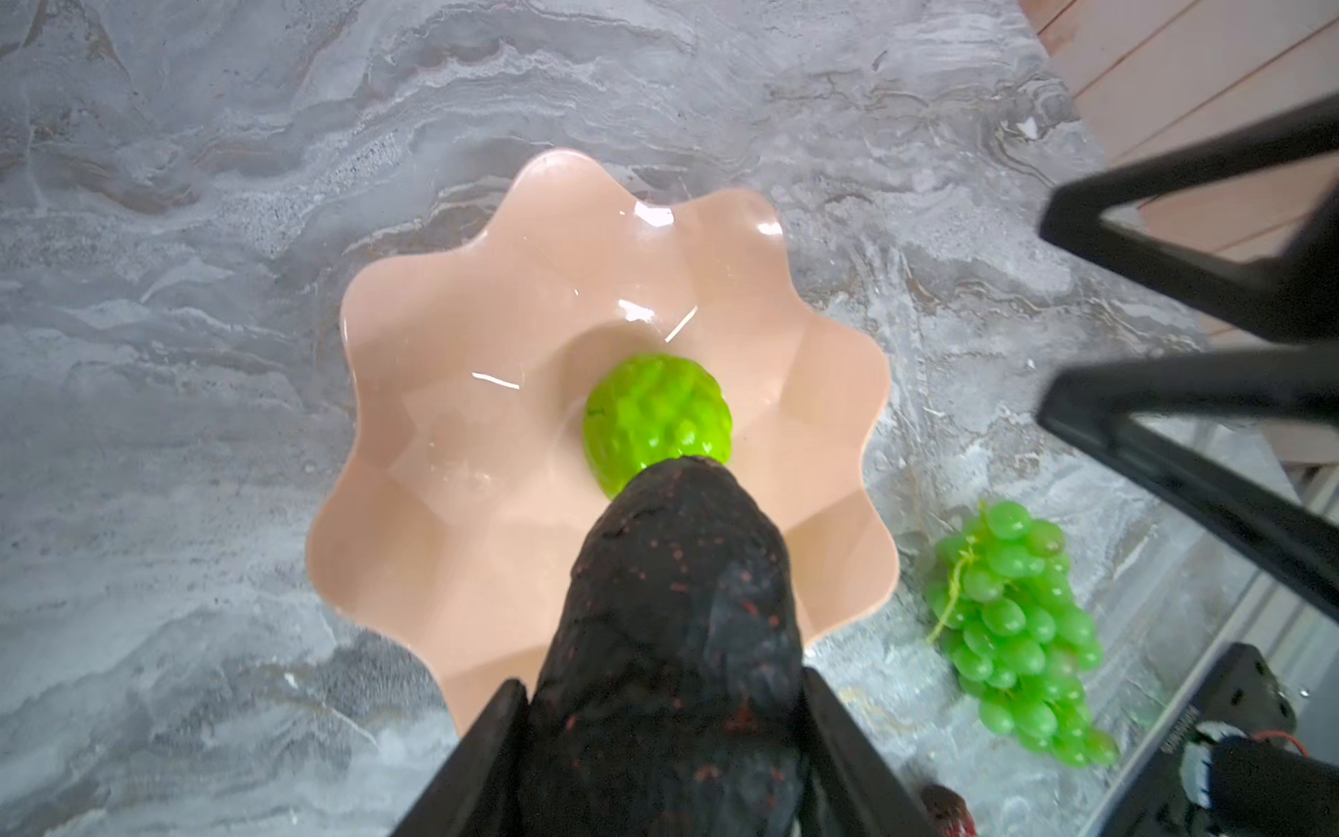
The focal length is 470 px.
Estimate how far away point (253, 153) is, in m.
0.237
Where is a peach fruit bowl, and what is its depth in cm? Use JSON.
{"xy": [485, 333], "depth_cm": 22.3}
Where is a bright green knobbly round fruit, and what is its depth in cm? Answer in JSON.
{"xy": [657, 413], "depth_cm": 19.5}
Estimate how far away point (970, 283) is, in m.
0.347
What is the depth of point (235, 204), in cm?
23.1
